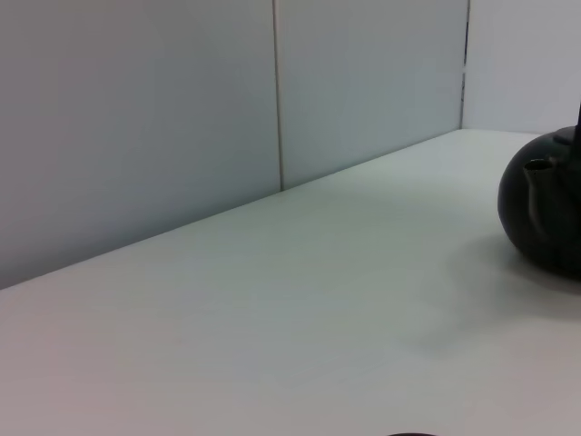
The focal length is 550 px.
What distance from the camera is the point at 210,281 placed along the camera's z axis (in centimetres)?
39.3

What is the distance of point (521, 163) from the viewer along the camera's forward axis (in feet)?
1.23

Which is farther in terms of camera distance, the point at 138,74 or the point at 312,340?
the point at 138,74

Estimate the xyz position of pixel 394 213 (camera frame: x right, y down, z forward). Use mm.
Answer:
(102, -7, 512)

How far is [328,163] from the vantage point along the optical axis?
0.66m

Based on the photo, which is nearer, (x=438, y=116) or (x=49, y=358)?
(x=49, y=358)

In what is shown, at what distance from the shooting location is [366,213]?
20.33 inches

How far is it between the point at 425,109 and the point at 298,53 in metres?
0.28

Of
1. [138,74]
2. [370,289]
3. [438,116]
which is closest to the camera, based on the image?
[370,289]

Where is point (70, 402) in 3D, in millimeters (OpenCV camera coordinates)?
(-104, 89, 271)

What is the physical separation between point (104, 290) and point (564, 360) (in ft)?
0.95

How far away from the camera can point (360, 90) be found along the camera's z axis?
67.1 centimetres

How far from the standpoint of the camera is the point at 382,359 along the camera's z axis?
29.1 cm

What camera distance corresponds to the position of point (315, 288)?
14.69 inches

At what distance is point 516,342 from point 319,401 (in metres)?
0.12

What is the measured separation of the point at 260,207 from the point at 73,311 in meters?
0.23

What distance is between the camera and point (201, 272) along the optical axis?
1.339 ft
